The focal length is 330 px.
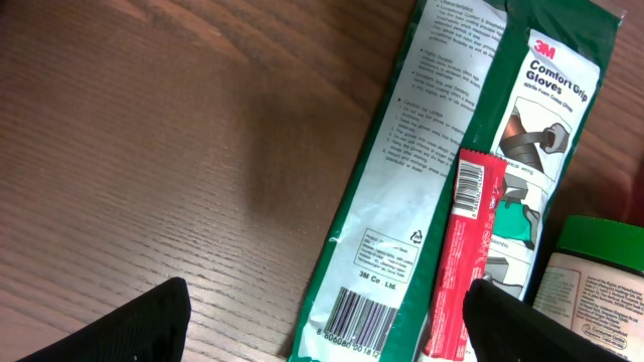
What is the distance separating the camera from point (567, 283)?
0.184m

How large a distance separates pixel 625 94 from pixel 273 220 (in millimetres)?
260

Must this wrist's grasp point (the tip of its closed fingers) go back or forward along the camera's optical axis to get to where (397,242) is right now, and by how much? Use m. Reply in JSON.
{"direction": "forward", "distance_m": 0.097}

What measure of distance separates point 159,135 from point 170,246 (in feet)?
0.213

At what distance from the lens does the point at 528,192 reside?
0.203 m

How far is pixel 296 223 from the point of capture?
19.8 cm

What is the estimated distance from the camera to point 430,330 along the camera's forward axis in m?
0.189

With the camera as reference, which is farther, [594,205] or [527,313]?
[594,205]

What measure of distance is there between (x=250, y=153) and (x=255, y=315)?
0.319 feet

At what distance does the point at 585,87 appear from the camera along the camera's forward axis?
0.698ft

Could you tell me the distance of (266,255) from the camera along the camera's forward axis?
0.644 ft

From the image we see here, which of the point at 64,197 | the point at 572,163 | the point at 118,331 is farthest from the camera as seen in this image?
the point at 572,163

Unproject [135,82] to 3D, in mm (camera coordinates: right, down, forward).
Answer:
(-108, -56, 185)

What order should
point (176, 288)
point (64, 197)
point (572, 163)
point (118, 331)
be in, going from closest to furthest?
point (118, 331), point (176, 288), point (64, 197), point (572, 163)

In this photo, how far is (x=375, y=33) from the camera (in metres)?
0.204

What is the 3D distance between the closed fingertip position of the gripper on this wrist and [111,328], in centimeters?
5.2

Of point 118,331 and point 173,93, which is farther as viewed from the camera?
point 173,93

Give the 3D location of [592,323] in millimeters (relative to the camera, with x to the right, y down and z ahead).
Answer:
(139, 74, 169)

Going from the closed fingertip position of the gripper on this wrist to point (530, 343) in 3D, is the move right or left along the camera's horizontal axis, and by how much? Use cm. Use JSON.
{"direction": "right", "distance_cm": 4.3}

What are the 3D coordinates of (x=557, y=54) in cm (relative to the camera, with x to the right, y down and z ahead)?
(15.0, -8.2, 20.9)

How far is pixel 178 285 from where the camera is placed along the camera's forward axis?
9.2 centimetres

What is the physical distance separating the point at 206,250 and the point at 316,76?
12.3cm

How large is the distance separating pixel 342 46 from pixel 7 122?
19.2 cm

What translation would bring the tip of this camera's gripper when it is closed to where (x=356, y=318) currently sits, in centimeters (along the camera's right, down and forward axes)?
(1.9, 4.6, 9.6)

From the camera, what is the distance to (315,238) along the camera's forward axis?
7.88 inches

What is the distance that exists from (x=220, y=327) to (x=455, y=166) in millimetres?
169

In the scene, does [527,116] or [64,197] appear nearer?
[64,197]
